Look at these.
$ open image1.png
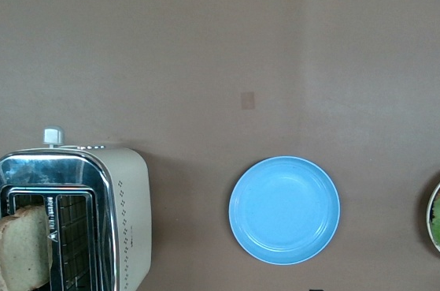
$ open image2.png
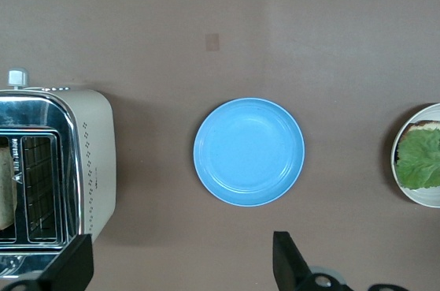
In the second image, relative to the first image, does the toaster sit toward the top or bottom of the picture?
Top
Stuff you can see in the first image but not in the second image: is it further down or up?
Up
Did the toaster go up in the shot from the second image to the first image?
No
